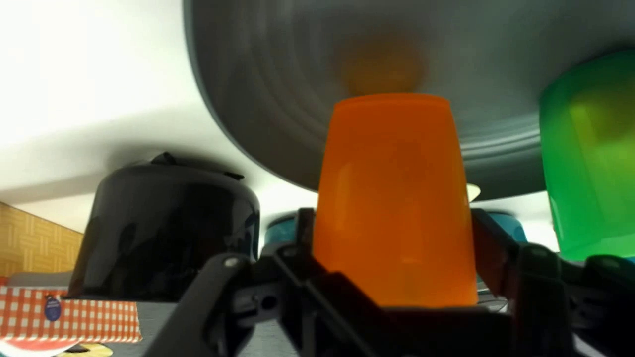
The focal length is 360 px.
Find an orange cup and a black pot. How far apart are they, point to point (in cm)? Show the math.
Orange cup: pixel (394, 198), depth ~ 13.4 cm
Black pot: pixel (168, 233), depth ~ 20.6 cm
Gap across the image ~ 11.5 cm
Depth gap = 20.6 - 13.4 = 7.2 cm
Straight-line distance = sqrt(gap across the image**2 + depth gap**2) = sqrt(11.5**2 + 7.2**2) = 13.6 cm
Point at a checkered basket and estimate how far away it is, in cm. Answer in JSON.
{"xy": [75, 315], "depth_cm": 32.6}
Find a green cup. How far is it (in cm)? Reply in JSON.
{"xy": [590, 163], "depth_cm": 14.9}
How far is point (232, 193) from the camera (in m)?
0.235
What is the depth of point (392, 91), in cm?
18.0
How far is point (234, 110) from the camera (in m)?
0.148
